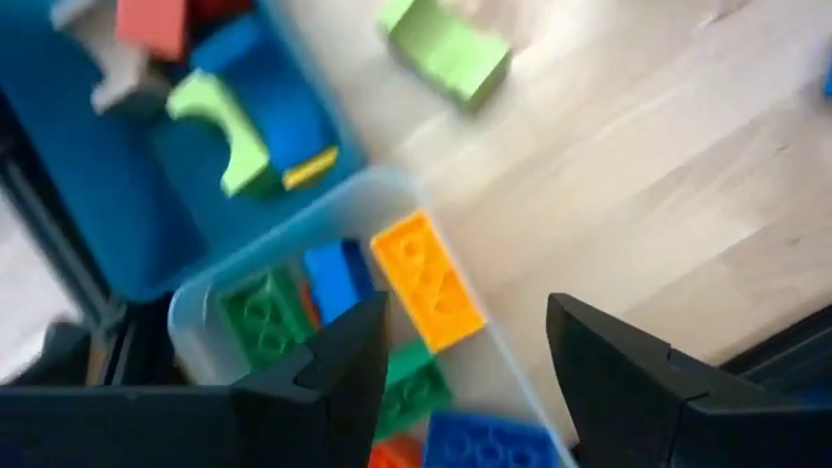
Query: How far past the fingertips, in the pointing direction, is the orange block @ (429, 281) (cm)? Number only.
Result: 8.8
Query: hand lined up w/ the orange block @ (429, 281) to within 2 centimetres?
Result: No
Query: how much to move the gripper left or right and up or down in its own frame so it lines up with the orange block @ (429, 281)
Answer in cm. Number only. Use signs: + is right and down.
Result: [-0.6, 3.4]
